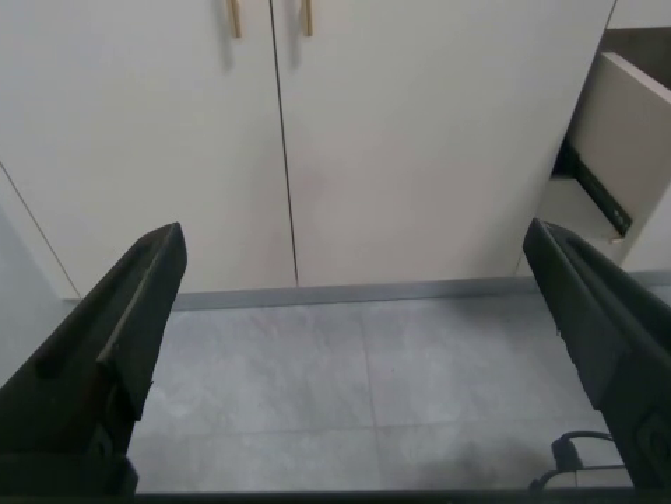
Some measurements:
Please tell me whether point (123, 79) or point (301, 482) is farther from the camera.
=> point (301, 482)
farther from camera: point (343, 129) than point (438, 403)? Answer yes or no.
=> no
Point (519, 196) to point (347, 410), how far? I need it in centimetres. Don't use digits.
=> forty-five centimetres
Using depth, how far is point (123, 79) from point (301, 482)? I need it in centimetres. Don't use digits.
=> sixty-one centimetres
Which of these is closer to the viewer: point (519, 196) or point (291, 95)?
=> point (291, 95)
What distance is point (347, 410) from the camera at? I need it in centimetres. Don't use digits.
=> seventy-seven centimetres
